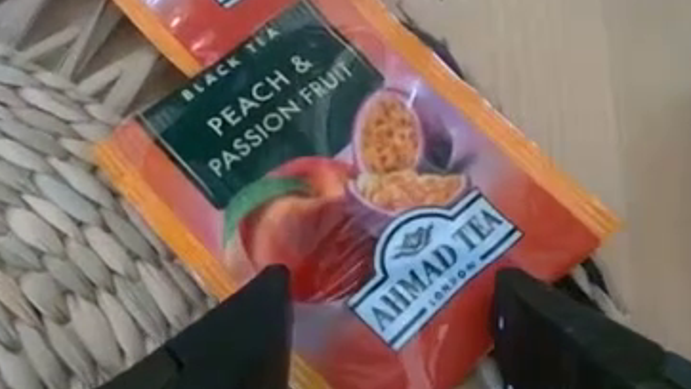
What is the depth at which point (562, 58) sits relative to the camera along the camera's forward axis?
0.14m

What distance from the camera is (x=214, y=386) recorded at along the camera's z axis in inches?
2.62

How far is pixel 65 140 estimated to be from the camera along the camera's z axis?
0.12 metres

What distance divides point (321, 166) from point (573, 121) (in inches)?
2.31

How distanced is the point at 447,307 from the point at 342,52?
2.14 inches

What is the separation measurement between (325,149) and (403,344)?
0.126ft

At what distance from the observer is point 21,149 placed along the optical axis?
0.12m

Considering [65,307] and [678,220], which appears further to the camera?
[678,220]

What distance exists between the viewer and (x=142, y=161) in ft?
0.37

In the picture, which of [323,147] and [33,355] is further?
[323,147]

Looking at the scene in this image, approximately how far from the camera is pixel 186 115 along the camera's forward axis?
11.7cm

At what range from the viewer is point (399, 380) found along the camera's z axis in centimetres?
10.2

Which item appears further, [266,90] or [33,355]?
[266,90]

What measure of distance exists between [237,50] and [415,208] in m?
0.05

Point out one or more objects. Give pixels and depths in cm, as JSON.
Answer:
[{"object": "peach sachet", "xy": [355, 208], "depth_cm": 11.3}]

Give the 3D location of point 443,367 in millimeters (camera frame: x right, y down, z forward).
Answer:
(16, 29, 105)

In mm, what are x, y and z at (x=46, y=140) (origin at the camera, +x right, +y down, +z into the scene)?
(-57, -10, 116)

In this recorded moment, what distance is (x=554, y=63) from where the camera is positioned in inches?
5.59
